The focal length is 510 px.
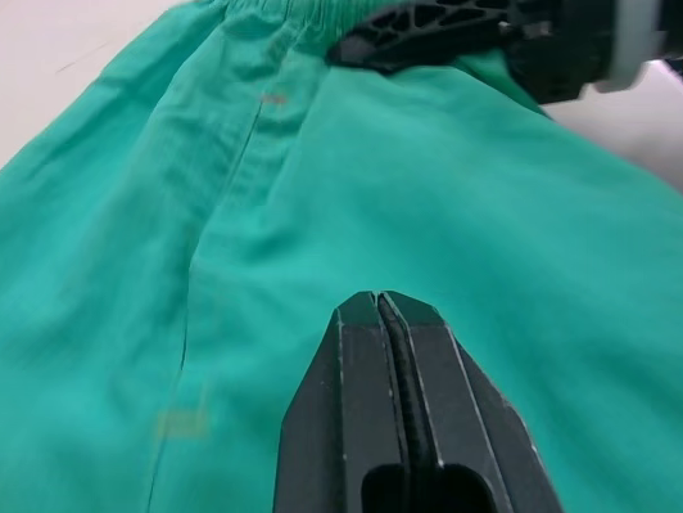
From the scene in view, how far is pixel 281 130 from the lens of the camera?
0.177 metres

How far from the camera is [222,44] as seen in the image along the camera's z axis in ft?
0.670

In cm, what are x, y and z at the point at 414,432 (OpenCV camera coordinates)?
(0.9, 2.1, 6.1)

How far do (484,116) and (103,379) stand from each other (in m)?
0.137

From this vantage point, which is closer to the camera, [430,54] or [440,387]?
[440,387]

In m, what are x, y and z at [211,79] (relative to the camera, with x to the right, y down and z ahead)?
(-0.050, -0.068, 0.192)

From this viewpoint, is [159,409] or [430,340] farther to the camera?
[159,409]

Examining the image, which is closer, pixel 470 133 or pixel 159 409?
pixel 159 409

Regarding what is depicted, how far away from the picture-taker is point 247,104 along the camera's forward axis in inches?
7.39

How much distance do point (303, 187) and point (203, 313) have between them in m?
0.053

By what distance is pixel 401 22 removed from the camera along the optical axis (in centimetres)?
18.9

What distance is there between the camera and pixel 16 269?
0.444 ft

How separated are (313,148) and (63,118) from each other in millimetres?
94

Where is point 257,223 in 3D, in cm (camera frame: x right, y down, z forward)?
(-2.4, -1.0, 14.5)

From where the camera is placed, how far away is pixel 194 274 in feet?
0.424

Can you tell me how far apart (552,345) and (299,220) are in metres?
0.074

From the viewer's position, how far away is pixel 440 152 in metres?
0.155

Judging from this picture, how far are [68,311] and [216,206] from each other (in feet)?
0.167

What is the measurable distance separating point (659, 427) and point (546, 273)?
3.8 centimetres

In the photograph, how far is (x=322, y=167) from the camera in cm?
15.9

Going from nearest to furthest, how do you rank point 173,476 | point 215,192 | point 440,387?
point 440,387, point 173,476, point 215,192

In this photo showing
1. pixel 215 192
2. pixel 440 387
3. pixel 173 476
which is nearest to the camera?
pixel 440 387

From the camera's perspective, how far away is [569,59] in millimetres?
178
